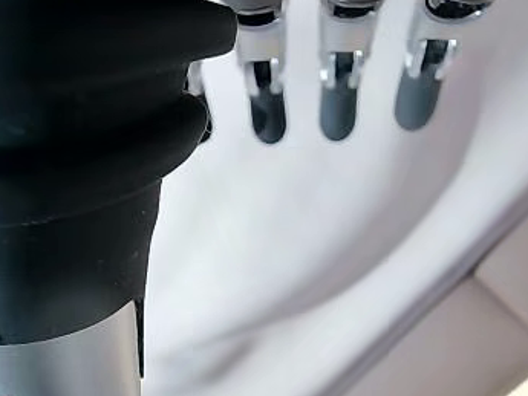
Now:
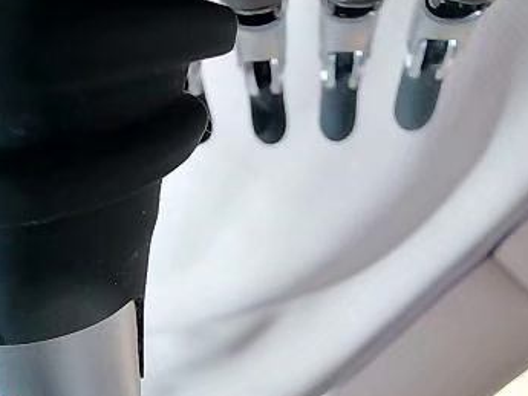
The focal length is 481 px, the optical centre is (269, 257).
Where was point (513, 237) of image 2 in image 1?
[496, 252]
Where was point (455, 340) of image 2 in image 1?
[439, 361]
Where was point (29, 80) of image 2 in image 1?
on the gripper
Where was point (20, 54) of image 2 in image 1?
on the gripper
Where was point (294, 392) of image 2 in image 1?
out of view
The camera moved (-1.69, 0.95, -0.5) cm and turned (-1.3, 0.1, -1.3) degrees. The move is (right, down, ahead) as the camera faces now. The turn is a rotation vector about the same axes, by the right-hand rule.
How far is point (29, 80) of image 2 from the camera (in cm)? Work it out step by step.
Match in image 1: it moves with the camera, so can't triangulate
Estimated depth ≈ 4.4 cm
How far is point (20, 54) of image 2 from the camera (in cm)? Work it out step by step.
Match in image 1: it moves with the camera, so can't triangulate
Estimated depth ≈ 4.3 cm
